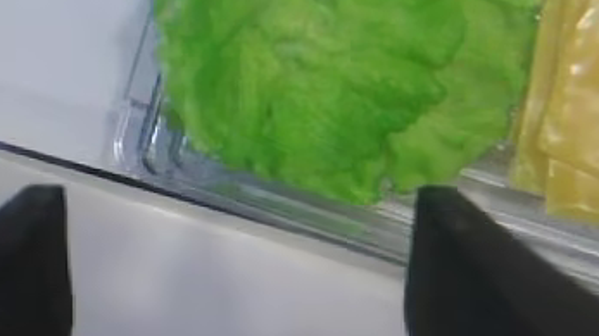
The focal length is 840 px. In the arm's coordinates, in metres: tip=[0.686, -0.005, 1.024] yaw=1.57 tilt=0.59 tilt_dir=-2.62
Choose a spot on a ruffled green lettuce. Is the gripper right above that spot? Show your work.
Ruffled green lettuce: at (332, 59)
Spot straight below the gripper: (384, 212)
Gap right in the picture ≈ -0.012 m
Gap up in the picture ≈ 0.046 m
Picture right, in the arm's axes = (cos(yaw), sin(yaw)) = (cos(1.57), sin(1.57)) = (0.001, 1.000)
Picture up, in the arm's axes = (-sin(yaw), cos(yaw)) = (-1.000, 0.001)
Move = gap right × picture right + gap up × picture up = -0.012 × (0.001, 1.000) + 0.046 × (-1.000, 0.001) = (-0.046, -0.012) m
New position = tip + move = (0.686, -0.005) + (-0.046, -0.012) = (0.640, -0.017) m
Distance to move = √((-0.046)² + (-0.012)²) = 0.048 m
Lined up (within 0.02 m)? 0.048 ≥ 0.02, so no
